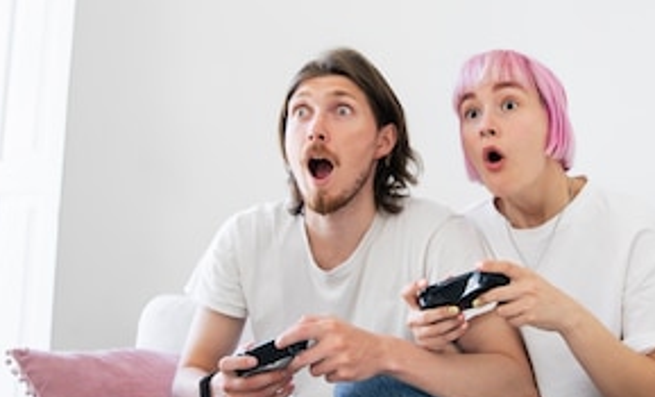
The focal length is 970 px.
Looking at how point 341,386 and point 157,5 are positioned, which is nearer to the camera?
point 341,386

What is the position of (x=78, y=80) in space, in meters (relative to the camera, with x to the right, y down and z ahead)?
(-0.78, -0.37, 3.11)

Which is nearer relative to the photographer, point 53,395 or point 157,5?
point 53,395

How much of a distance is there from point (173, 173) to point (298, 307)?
5.60ft

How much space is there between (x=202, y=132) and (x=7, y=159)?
0.61 metres

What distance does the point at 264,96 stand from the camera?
329 centimetres

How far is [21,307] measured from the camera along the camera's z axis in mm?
3072

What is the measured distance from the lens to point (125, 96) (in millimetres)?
3242

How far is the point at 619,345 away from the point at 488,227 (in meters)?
0.38

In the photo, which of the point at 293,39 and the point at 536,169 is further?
the point at 293,39

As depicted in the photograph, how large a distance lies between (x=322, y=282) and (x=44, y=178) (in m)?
1.71

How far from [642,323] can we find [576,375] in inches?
5.4

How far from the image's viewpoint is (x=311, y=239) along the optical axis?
66.0 inches

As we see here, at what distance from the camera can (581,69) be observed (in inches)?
111

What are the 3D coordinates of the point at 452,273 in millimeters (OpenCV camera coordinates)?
(200, 120, 1538)

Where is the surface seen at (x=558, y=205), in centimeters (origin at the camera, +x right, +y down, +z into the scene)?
(40, 1, 163)

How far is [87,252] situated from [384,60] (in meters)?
1.13

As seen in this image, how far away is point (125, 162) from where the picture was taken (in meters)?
3.23

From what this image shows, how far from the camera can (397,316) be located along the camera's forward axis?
155 cm

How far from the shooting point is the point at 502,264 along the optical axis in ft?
4.38

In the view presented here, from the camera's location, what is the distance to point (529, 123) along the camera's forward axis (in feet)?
5.22
